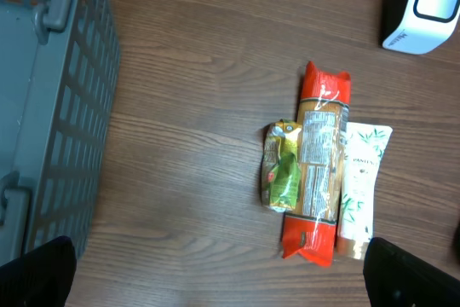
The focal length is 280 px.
Moving straight along its axis, the tool tip reaches the level of the tube near (369, 136) after thirteen inches.
